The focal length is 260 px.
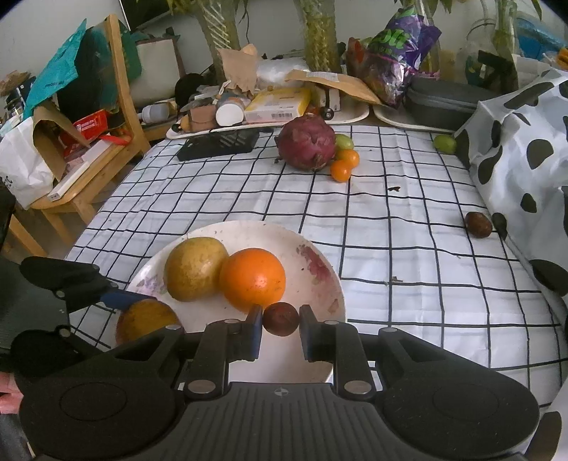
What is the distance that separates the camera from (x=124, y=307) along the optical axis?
201 millimetres

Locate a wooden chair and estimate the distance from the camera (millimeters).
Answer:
(119, 155), 755 millimeters

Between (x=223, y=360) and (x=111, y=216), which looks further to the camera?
(x=111, y=216)

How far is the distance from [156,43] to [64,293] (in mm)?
1102

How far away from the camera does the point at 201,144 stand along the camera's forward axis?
451 millimetres

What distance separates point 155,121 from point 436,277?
1.042 m

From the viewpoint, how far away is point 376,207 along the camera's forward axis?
0.934 feet

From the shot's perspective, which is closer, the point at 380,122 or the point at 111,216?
the point at 111,216

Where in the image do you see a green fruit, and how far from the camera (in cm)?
(444, 144), 32.7 cm

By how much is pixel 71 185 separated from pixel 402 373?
880mm

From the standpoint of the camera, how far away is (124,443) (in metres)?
0.035

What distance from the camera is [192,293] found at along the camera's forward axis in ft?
0.687

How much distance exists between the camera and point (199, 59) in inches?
36.27

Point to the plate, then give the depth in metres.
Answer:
(320, 284), 0.213 metres

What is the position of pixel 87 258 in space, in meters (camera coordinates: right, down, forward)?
(-0.288, 0.017, 0.322)

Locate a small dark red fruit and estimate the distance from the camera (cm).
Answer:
(280, 319), 12.7 cm

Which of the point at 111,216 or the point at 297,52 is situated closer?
the point at 111,216

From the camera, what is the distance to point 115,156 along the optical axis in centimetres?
73.6

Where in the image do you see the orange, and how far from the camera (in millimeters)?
[253,278], 192 millimeters

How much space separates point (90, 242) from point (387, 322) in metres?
0.423

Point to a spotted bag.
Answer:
(525, 142)

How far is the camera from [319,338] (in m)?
0.093

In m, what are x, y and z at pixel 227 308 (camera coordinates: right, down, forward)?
(-0.047, 0.055, 0.231)
